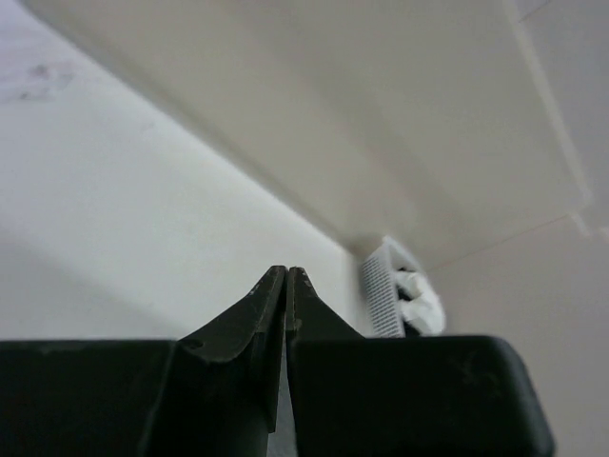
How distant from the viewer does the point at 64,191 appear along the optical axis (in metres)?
0.468

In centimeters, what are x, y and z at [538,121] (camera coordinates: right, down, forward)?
(46.3, -21.6, 70.7)

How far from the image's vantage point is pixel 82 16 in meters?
0.579

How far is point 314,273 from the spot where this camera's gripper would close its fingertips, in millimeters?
688

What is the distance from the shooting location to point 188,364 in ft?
0.127

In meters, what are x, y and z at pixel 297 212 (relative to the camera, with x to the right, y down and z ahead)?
(0.000, -0.050, 0.886)

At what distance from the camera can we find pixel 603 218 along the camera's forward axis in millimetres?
843

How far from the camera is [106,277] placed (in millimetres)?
462

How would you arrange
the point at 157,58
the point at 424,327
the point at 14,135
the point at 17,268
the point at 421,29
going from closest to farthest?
1. the point at 17,268
2. the point at 14,135
3. the point at 421,29
4. the point at 157,58
5. the point at 424,327

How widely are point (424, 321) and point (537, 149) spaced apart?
457 mm

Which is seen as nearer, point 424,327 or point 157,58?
point 157,58

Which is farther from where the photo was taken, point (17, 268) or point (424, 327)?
point (424, 327)

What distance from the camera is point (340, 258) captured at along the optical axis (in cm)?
95.3

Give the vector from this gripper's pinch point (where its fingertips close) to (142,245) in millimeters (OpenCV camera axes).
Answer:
(-215, -1, 373)

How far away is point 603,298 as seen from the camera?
0.779 meters

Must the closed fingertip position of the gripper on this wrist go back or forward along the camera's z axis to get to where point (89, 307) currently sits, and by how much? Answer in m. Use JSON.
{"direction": "forward", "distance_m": 0.282}

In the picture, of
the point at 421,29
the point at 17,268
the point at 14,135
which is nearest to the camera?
the point at 17,268

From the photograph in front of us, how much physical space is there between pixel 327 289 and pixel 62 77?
2.058 ft

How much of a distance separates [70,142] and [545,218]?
3.348ft

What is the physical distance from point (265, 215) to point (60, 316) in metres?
0.448

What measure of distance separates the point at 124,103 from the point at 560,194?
93.9 centimetres

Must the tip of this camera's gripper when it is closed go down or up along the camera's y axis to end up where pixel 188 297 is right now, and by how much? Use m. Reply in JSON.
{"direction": "down", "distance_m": 0.077}

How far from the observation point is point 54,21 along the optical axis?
57.2 centimetres

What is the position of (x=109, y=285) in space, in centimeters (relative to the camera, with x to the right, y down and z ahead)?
(-23.5, 6.4, 46.3)

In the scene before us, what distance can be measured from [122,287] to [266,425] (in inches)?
17.59

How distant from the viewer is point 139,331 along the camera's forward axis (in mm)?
466
